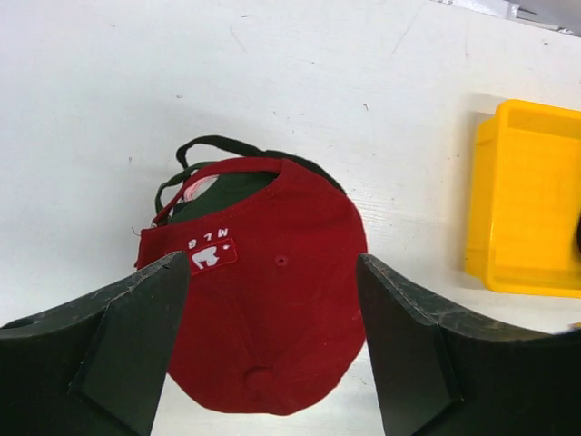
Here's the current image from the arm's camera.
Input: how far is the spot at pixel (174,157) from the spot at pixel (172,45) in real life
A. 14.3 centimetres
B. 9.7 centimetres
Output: A
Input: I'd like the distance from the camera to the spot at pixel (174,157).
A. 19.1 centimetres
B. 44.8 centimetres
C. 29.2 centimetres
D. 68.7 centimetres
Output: B
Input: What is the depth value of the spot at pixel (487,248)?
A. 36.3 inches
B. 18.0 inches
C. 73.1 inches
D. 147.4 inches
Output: B
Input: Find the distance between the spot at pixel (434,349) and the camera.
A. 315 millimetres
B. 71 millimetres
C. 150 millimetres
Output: B
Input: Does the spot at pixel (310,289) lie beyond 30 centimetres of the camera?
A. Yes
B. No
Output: B
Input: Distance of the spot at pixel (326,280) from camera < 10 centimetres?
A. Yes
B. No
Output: B
